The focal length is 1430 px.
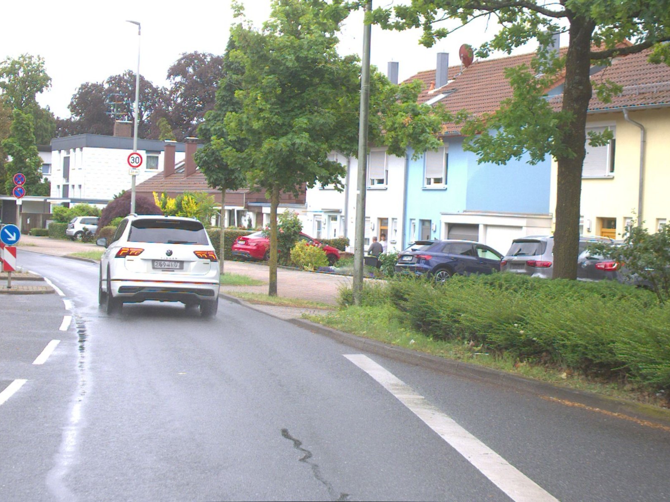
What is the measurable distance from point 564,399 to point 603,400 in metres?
0.57

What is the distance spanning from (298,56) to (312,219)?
3282 centimetres

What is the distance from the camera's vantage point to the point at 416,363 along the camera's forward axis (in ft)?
51.8

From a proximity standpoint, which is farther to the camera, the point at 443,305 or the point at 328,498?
the point at 443,305

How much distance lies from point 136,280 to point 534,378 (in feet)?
33.4

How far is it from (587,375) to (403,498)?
574 cm

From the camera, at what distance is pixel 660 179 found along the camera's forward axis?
39.1 m

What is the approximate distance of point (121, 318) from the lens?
2201cm

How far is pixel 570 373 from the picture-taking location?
13.6m

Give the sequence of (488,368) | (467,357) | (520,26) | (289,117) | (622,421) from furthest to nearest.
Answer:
(289,117) > (520,26) > (467,357) > (488,368) > (622,421)

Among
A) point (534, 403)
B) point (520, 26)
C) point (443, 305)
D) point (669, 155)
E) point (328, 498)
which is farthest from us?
point (669, 155)

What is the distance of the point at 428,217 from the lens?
173 feet

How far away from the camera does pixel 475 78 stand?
58.0m

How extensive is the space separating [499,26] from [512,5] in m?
2.29

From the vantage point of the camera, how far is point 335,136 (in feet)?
102

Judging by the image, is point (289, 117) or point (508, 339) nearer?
point (508, 339)

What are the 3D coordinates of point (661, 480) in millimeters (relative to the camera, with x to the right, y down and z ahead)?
(1992, 1388, 8786)

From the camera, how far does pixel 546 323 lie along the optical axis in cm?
1378

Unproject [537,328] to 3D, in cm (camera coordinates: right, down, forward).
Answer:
(198, 75, 1409)

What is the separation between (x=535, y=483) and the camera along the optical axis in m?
8.59

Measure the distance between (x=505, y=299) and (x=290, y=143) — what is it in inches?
594

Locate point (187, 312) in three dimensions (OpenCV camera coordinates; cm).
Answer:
(-248, 103, 2413)
